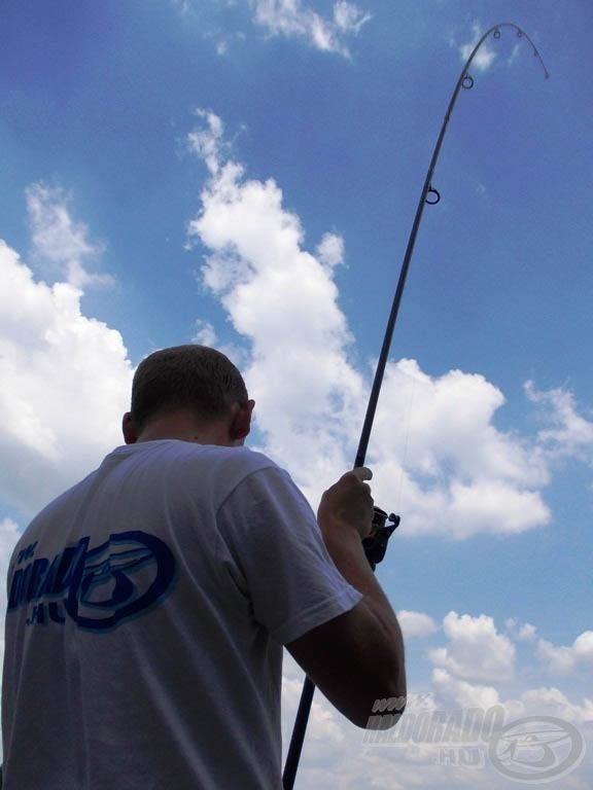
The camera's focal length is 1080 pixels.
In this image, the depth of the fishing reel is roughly 190 cm.
